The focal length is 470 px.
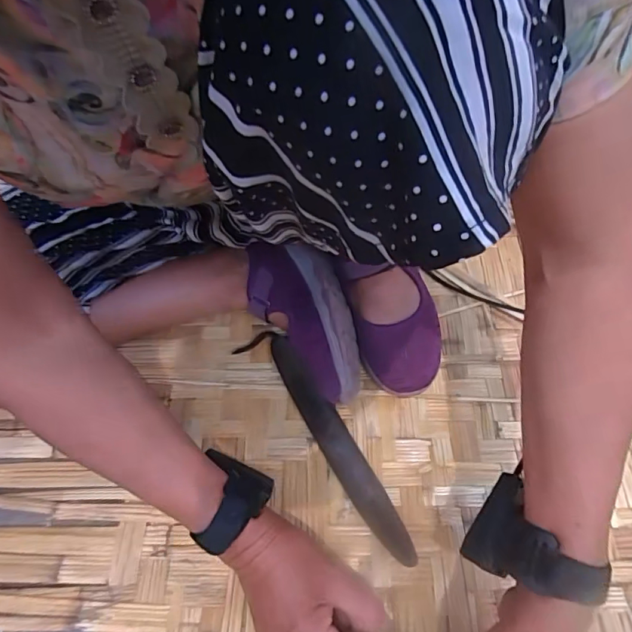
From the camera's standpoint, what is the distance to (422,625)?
39.6 cm

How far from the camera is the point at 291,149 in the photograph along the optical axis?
166 millimetres

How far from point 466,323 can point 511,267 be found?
0.106 m

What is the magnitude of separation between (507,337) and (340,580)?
1.089 feet

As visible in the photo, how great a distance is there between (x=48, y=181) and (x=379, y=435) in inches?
14.73

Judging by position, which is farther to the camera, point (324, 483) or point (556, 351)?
point (324, 483)

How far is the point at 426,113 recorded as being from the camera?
14.3cm

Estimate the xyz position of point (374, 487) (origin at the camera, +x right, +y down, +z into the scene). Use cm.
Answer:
(5.6, 16.5, 45.9)

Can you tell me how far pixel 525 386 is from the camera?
33.1 centimetres

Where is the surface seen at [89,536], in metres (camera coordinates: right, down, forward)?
(-0.210, 0.205, 0.441)

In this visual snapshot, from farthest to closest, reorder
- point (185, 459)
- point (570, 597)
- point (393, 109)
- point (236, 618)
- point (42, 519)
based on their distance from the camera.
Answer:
point (42, 519) > point (236, 618) > point (185, 459) > point (570, 597) > point (393, 109)

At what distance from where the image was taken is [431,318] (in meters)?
0.526

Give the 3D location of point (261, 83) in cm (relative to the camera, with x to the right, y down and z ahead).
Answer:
(-1.7, -7.4, 15.1)

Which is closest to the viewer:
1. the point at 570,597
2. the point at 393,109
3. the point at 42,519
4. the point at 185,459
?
the point at 393,109

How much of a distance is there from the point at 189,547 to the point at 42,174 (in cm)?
35.0

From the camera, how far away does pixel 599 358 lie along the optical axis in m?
0.280

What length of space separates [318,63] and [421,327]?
1.319 ft

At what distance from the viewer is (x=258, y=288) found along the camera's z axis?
20.69 inches

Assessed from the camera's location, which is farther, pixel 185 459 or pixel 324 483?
pixel 324 483

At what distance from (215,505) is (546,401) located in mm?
241

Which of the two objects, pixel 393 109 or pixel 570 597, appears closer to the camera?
pixel 393 109

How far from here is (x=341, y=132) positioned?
0.153m

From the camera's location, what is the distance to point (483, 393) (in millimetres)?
518
